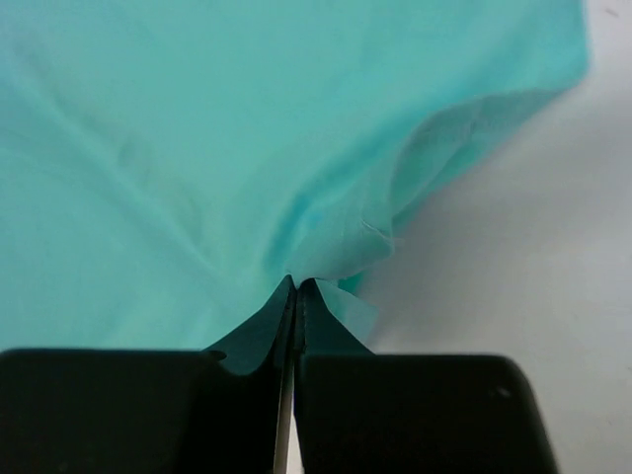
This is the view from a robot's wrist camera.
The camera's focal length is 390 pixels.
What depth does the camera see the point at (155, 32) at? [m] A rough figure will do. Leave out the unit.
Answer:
0.21
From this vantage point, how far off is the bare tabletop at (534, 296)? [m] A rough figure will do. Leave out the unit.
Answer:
0.21
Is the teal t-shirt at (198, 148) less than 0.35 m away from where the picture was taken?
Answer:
yep
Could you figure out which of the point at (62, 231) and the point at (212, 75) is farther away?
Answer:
point at (62, 231)
